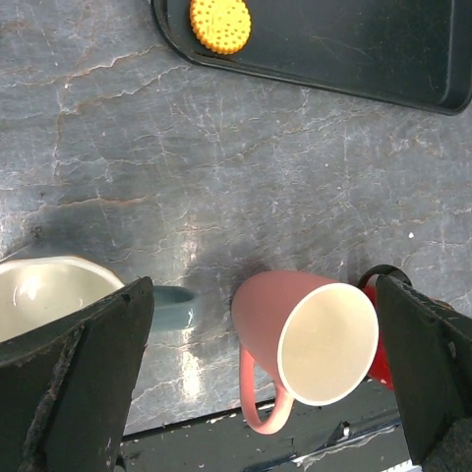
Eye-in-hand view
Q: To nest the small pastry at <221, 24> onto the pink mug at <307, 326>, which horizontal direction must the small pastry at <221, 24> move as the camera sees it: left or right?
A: Right.
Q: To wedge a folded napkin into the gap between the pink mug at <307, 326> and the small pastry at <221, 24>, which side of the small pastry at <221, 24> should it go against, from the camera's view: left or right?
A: Right.
